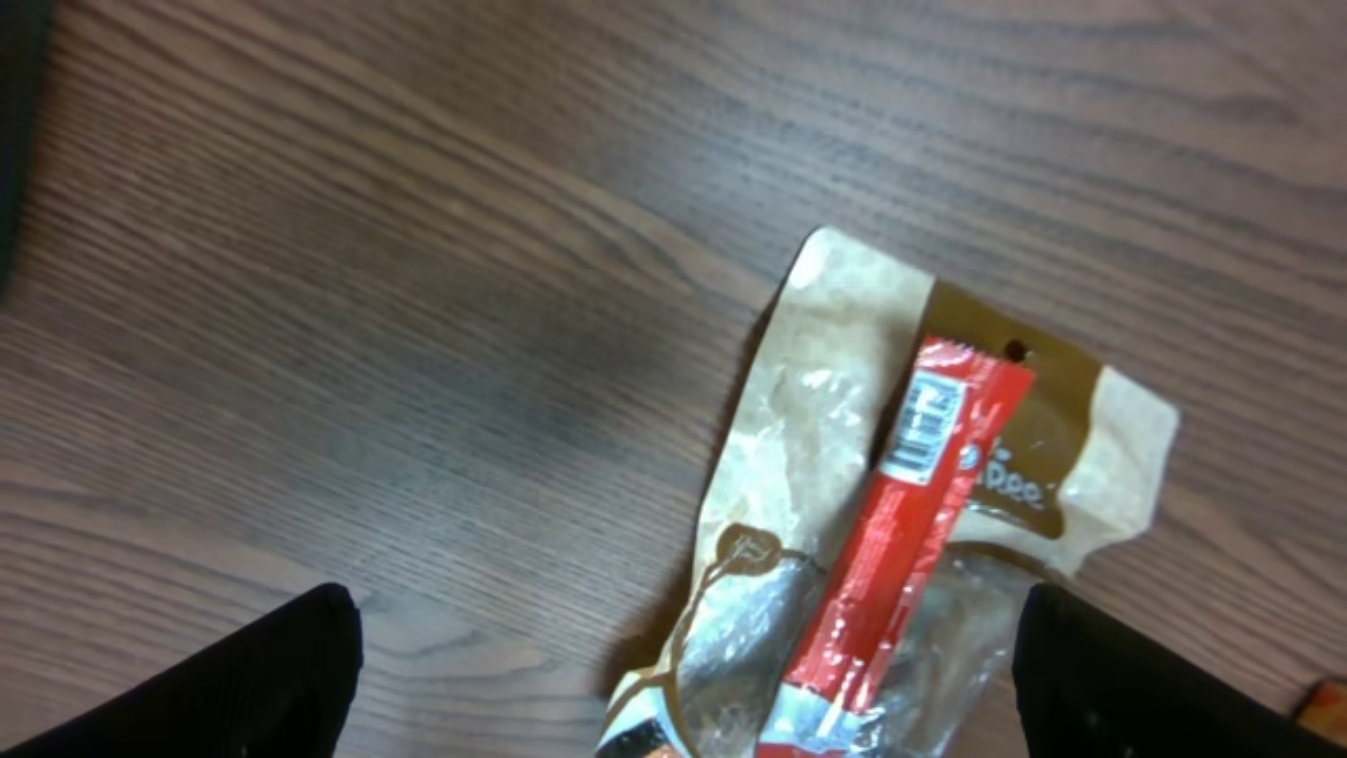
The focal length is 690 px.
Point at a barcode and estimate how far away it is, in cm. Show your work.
Location: (933, 403)
Edge pixels: (907, 481), (942, 375)
Apparent size = sqrt((942 - 907)^2 + (481 - 375)^2) = 112 px
True size: about 3.3 cm
Depth = focal length * true size / apparent size = 690 * 3.3 / 112 = 20.3 cm
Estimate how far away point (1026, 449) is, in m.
0.224
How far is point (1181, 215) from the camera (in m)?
0.222
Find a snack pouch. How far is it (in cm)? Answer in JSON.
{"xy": [1068, 483], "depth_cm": 22.5}
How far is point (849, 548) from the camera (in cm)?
21.2
